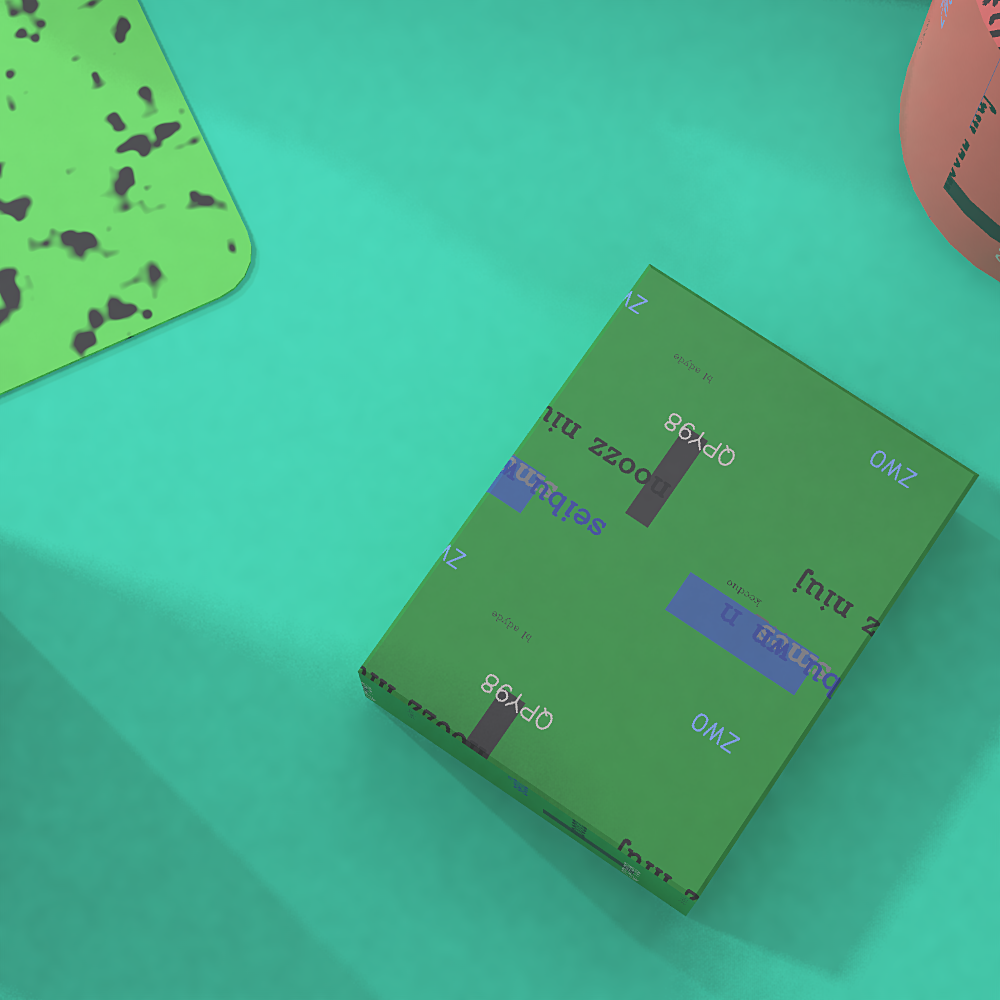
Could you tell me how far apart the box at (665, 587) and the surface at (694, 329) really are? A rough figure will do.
5 centimetres
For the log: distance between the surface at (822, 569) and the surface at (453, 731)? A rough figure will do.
7 centimetres
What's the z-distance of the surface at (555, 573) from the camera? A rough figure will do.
44 centimetres
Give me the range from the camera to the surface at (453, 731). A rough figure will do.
43 centimetres
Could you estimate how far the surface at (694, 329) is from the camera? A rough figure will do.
45 centimetres
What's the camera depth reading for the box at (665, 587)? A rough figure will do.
44 centimetres
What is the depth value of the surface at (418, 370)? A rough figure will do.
47 centimetres
